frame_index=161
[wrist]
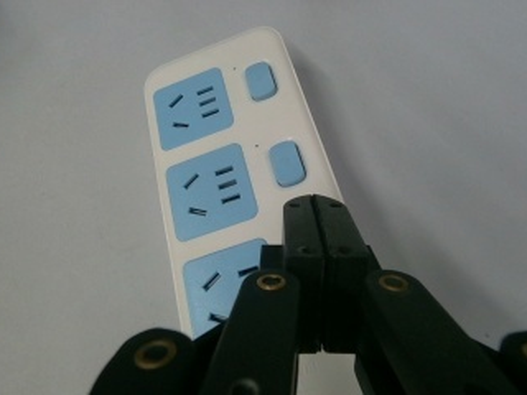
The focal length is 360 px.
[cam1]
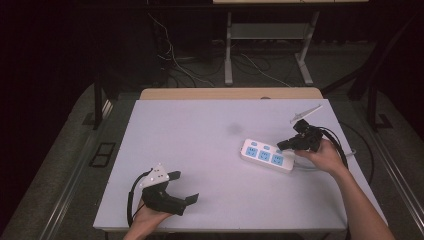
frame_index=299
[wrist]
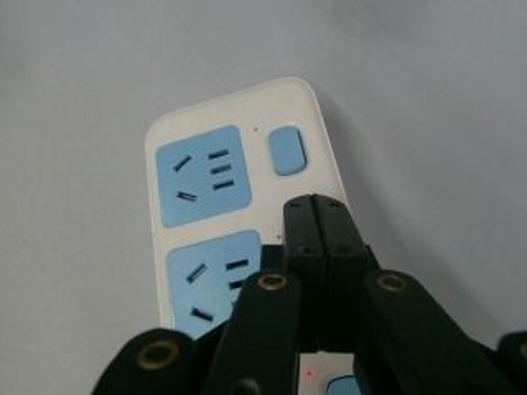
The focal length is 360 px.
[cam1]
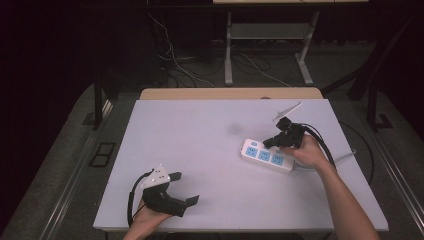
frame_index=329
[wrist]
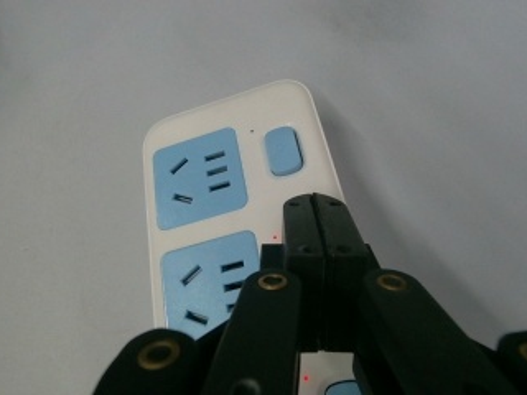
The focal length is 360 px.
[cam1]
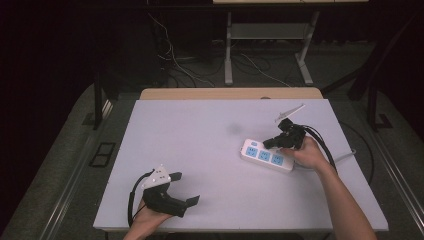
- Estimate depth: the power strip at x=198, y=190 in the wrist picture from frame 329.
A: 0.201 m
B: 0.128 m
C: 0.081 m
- B: 0.128 m
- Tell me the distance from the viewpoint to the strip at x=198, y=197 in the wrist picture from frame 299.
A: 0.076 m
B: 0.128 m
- B: 0.128 m
